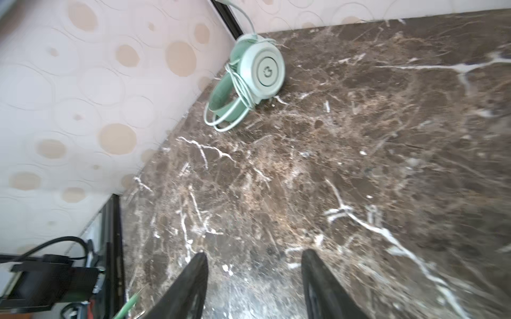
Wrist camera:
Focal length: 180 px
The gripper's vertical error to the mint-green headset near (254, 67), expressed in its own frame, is 3 in up.
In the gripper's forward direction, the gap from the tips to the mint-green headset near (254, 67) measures 12 in.
